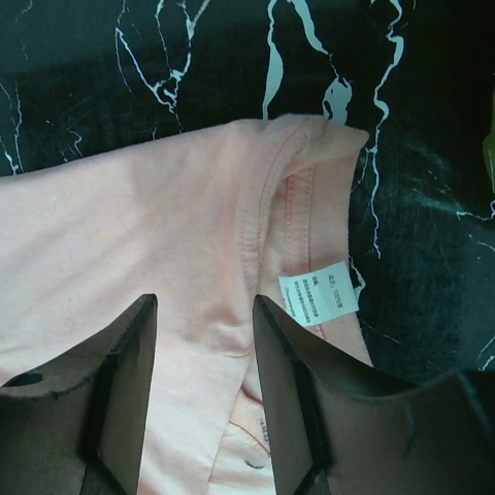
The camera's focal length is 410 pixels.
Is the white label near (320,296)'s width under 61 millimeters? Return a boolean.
true

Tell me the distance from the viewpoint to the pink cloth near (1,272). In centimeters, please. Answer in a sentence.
The pink cloth near (1,272) is at a depth of 22.3 centimeters.

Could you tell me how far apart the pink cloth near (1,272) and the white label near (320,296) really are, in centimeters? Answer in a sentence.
Between the pink cloth near (1,272) and the white label near (320,296), the distance is 17.0 centimeters.

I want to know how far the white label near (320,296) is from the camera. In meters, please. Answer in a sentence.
Seen from the camera, the white label near (320,296) lies at a depth of 0.182 meters.

